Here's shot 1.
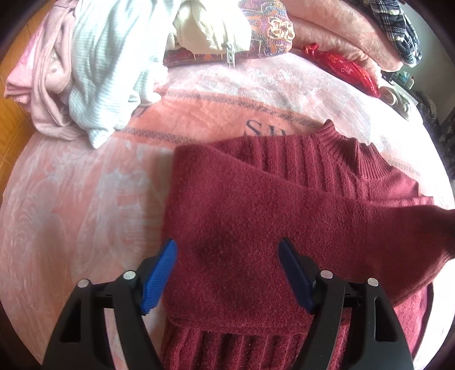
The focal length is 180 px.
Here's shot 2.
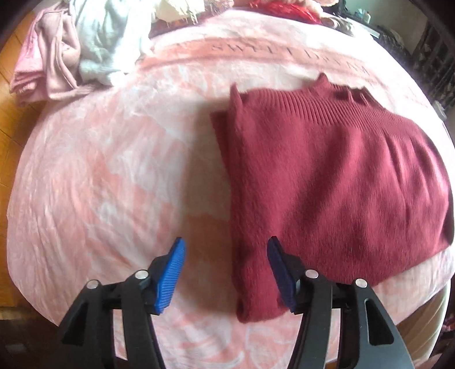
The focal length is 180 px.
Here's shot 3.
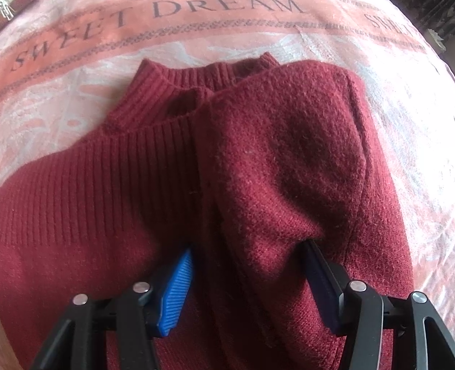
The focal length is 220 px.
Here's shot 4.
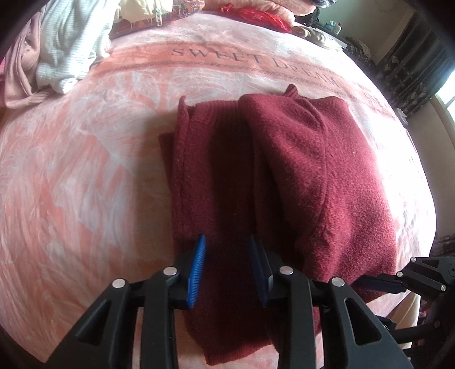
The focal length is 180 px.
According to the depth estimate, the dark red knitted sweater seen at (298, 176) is 11.8 centimeters from the camera.
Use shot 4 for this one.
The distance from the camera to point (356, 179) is 13.2 centimeters.
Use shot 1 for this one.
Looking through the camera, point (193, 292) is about 12.6 centimeters away.
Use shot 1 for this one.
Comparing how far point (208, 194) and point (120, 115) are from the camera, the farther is point (120, 115).
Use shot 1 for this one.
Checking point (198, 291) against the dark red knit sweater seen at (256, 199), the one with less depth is point (198, 291).
